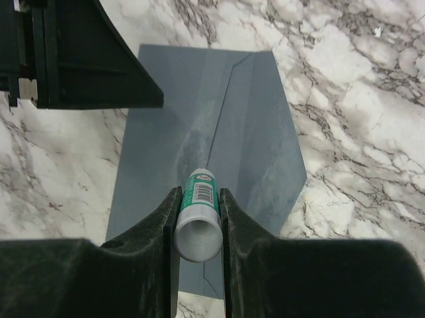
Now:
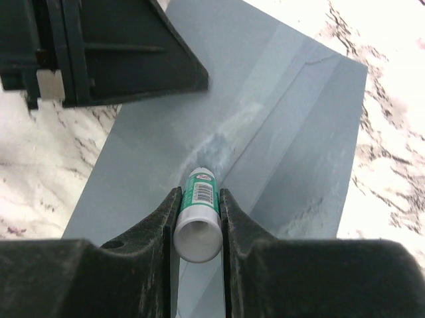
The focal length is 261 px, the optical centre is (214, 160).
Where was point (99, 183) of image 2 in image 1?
[125, 170]
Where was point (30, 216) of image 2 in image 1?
[68, 194]
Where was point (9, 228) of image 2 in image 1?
[50, 203]
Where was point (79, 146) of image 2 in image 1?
[115, 142]
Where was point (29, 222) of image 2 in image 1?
[66, 199]
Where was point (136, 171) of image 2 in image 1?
[154, 161]
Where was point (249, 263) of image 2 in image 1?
on the gripper
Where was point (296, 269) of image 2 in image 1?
on the gripper
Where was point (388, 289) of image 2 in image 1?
on the gripper
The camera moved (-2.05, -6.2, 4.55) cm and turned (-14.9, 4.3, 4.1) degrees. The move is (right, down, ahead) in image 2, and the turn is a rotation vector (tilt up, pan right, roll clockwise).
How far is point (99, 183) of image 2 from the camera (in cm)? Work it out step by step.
Match in image 1: (125, 170)
Lens distortion: small
Without the rotation = (125, 170) rotated by (14.9, -4.3, -4.1) degrees = (99, 108)
Shift in y = 108 - 183 = -75 px
Pixels from centre = 108 - 160 = -52 px
Depth = (focal length · move down - pixels from centre · move ahead) / shift = (261 · (-6.2) - (-52) · 4.55) / (-75) = (-1618.2 - (-236.6)) / (-75) = -1381.6 / (-75) = 18.4 cm
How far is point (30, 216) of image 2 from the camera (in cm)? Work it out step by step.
Match in image 1: (68, 194)
Lens distortion: small
Without the rotation = (68, 194) rotated by (14.9, -4.3, -4.1) degrees = (42, 137)
Shift in y = 137 - 216 = -79 px
Pixels from centre = 137 - 160 = -23 px
Depth = (focal length · move down - pixels from centre · move ahead) / shift = (261 · (-6.2) - (-23) · 4.55) / (-79) = (-1618.2 - (-104.65)) / (-79) = -1513.55 / (-79) = 19.2 cm
